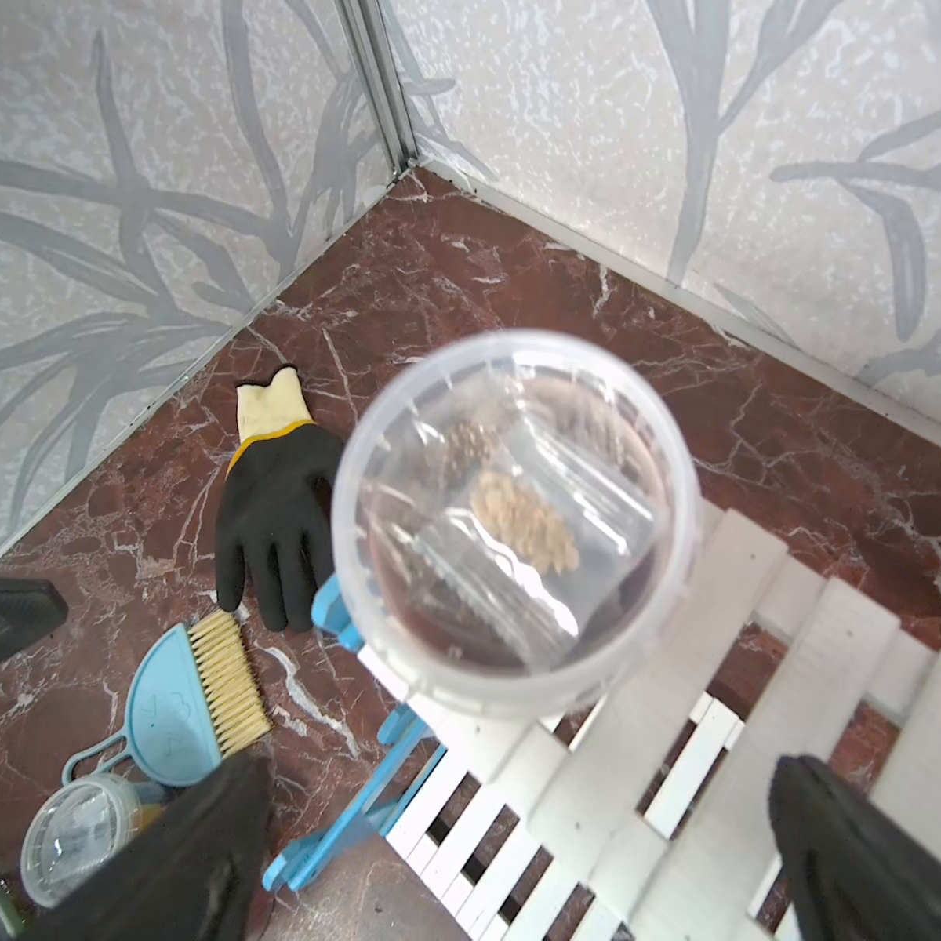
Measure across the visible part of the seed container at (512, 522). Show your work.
True span ≈ 6.4 cm
Endpoints: (332, 514), (697, 532)
Span in the image = √((697 - 332)² + (532 - 514)²) = 365 px
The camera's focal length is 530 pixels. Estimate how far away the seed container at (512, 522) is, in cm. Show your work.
Distance = focal length · true span / span in the image = 530 · 6.4 / 365 = 9.3 cm
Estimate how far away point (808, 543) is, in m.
0.430
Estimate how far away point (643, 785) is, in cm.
13.5
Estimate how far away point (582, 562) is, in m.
0.093
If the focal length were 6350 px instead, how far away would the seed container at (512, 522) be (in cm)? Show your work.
Distance = focal length · true span / span in the image = 6350 · 6.4 / 365 = 111.3 cm
